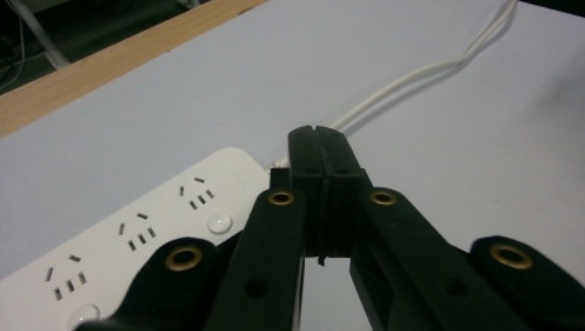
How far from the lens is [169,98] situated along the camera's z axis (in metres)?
0.305

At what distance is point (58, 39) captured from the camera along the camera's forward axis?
1574mm

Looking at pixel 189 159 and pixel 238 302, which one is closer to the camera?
pixel 238 302

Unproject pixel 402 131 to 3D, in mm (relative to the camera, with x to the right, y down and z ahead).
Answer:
(101, -31, 276)

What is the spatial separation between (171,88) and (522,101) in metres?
0.359

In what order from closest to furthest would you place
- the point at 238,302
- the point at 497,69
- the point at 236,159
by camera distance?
the point at 238,302 < the point at 236,159 < the point at 497,69

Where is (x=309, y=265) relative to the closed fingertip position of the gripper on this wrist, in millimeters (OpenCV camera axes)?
(7, 72, 95)

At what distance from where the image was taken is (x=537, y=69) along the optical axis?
33.0cm

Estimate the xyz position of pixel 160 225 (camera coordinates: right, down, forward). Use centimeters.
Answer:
(-8.2, 3.7, 18.6)

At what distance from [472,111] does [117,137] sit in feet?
1.111

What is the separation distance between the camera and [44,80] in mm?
352

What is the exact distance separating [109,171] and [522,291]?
278 mm

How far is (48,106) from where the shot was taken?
32.1 cm

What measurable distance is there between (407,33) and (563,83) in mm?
174

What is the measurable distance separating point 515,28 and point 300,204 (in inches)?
18.07

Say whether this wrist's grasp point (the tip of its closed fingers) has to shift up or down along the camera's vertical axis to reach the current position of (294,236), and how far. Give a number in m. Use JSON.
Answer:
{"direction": "down", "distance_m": 0.020}

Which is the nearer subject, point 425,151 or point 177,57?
point 425,151

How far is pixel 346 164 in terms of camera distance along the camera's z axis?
88 millimetres

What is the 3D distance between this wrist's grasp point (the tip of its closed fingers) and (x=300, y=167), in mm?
21

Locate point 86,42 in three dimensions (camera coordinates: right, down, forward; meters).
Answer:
(-1.083, -0.649, 1.557)

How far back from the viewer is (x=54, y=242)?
21.3cm

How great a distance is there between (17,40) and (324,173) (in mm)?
2173

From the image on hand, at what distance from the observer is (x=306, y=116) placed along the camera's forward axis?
0.287 metres

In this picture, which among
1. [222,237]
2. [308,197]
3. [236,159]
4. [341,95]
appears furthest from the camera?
[341,95]

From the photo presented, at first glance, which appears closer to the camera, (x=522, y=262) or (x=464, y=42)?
(x=522, y=262)

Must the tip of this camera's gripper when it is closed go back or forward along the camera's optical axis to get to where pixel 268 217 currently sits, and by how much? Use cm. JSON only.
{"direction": "back", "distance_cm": 3.7}

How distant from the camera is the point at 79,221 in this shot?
223 millimetres
